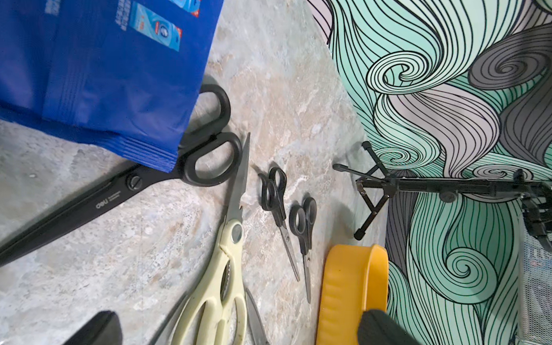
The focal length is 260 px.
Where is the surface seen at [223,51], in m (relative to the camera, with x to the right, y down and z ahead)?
(-0.046, -0.096, 0.221)

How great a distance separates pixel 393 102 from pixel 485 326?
59.2 cm

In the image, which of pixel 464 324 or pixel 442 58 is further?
pixel 464 324

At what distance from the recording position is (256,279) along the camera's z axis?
0.27 meters

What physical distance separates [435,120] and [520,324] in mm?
450

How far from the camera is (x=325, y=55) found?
0.41m

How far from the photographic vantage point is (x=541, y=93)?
0.52m

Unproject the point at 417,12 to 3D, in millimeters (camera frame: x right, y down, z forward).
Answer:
(196, -211, 404)

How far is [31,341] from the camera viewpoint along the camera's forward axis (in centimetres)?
10.9

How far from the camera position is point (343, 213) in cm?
50.0

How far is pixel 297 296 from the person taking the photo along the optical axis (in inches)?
13.65

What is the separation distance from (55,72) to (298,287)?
13.00 inches

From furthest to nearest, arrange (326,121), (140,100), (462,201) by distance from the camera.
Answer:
(462,201)
(326,121)
(140,100)

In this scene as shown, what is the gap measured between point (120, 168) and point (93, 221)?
0.103 feet

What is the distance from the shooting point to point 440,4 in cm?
39.3

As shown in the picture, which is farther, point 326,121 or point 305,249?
point 326,121

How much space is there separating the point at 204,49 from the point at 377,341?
0.485 ft

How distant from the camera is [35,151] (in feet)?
0.36

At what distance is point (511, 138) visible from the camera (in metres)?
0.64

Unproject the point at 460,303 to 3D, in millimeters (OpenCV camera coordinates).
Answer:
(481, 327, 773)

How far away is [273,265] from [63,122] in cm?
24.0

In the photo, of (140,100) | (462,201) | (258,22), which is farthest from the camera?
(462,201)
